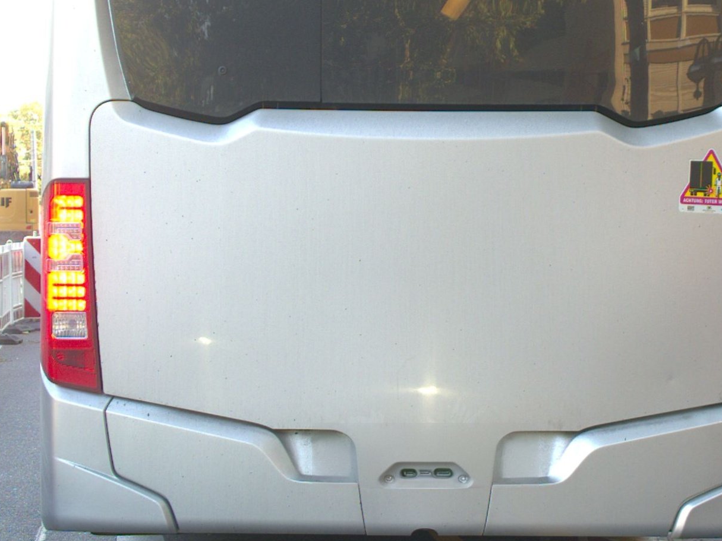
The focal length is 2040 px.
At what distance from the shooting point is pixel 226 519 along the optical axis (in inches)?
255

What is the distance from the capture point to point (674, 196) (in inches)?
256

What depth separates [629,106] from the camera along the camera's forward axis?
21.4 feet

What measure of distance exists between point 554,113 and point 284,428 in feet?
4.32

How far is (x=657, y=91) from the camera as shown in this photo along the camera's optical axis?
255 inches

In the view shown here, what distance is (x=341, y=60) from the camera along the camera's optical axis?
6.42 m

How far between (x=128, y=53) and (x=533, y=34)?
1.30 m

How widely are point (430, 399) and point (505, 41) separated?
3.79 ft

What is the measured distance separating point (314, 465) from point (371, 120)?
1109 millimetres

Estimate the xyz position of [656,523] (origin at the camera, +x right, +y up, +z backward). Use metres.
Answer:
(0.94, -0.80, -6.50)

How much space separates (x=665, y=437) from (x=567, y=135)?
39.9 inches

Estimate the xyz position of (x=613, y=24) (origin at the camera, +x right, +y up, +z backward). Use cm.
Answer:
(80, 77, -641)

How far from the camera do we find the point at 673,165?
6.46 metres

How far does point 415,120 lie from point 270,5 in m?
0.59

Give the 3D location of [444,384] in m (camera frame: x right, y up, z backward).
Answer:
(0.26, -0.36, -6.47)

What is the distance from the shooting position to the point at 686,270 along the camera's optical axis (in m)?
6.50

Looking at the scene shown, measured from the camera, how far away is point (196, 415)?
256 inches

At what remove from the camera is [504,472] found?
21.3 ft
